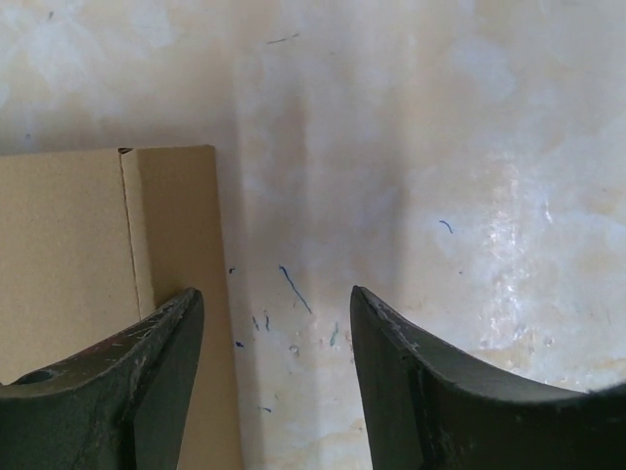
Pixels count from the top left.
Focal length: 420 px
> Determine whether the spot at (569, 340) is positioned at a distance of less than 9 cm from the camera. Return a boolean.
False
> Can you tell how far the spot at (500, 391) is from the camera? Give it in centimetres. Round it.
The depth is 7 cm.
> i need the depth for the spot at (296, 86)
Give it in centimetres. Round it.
Close to 16 cm.
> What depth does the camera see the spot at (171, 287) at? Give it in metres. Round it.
Approximately 0.16 m.
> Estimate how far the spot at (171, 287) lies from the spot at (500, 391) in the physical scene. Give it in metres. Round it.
Straight line: 0.12 m.
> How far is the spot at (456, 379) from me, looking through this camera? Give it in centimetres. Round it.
Close to 8 cm.
